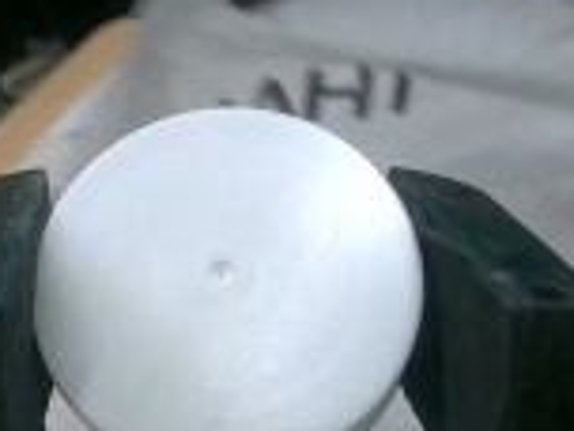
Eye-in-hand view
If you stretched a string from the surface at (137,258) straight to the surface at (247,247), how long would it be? Around 0.013 m, point to point.
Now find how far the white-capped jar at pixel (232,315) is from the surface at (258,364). That's roughly 0.006 m.
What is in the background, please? Pale, wrinkled material with dark lettering
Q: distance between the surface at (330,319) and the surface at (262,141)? About 0.024 m apart.
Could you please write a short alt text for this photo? A round white lid-like object between two dark gripper jaws.
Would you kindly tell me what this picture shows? A smooth, round white object with a small mark near its centre sits between two dark jaws, with pale material bearing dark lettering blurred behind it.
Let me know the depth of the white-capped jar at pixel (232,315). Roughly 0.093 m.
